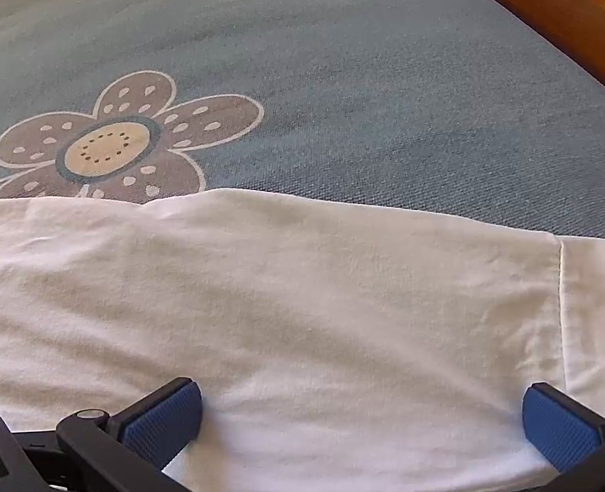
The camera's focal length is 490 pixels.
Q1. depth from camera for the point at column 97, row 105
In inches, please.
A1. 10.6

Q2. Report the depth value at the point at column 65, row 81. In inches, please.
A2. 11.4

Q3. Distance of the point at column 412, row 470 from the lens in inches?
A3. 4.9

Q4. I need to know which is nearer the camera, the point at column 536, row 406 or the point at column 413, row 253.
A4. point at column 536, row 406

Q5. How far does the point at column 448, row 52 lie from the point of view of this shot in inches?
A5. 11.3

